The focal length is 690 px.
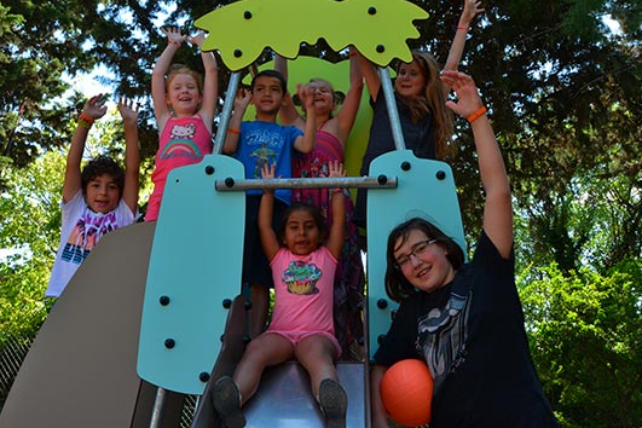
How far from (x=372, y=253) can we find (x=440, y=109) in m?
1.53

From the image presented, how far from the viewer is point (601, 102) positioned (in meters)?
8.61

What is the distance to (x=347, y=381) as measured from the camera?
3285 mm

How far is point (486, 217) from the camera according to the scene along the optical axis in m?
2.51

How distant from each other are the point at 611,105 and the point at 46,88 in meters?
11.4

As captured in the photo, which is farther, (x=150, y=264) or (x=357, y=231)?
(x=357, y=231)

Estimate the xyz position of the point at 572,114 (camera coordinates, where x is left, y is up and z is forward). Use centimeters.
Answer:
(-318, 126, 874)

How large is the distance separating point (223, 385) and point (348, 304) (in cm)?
183

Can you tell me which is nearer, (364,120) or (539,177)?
(364,120)

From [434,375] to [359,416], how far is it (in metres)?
0.61

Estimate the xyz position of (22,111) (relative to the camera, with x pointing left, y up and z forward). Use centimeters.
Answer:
(642, 220, 1475)

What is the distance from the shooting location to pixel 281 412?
2965 millimetres

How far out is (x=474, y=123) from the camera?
8.66 ft

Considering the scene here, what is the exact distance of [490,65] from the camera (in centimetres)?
813

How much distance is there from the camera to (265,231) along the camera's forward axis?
12.7ft

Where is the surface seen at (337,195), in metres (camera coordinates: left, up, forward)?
(-0.10, 0.11, 3.92)

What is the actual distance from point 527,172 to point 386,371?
23.4 ft

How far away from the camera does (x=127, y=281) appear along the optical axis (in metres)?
3.94

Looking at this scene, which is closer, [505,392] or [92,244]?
[505,392]

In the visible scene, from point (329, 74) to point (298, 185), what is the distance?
2972 mm

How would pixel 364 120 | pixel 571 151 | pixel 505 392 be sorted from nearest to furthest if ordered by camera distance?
1. pixel 505 392
2. pixel 364 120
3. pixel 571 151

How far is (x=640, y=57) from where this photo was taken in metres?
7.79

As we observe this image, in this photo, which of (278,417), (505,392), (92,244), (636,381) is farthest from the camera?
(636,381)
